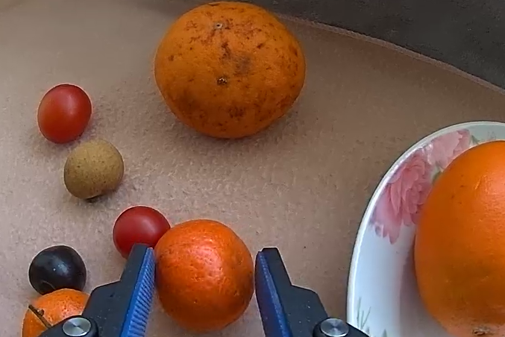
width of the speckled orange seen at (230, 69)? In cm, please. Reply in plain English.
Something like 6.7 centimetres.
Of the two, the speckled orange seen at (230, 69) and the big orange seen at (492, 240), which is closest to the camera? Reply in plain English.
Should be the big orange.
